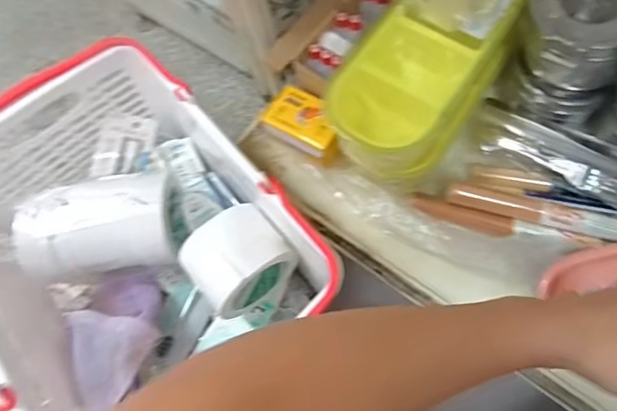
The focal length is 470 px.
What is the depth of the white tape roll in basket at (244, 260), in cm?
58.0
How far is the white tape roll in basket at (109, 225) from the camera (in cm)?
58.8
